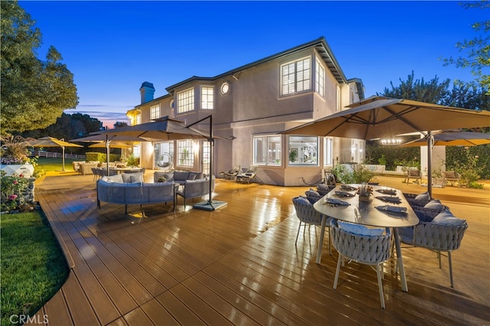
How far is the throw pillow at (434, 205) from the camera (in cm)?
342.6
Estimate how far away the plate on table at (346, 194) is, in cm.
401.2
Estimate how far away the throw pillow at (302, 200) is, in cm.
370.5
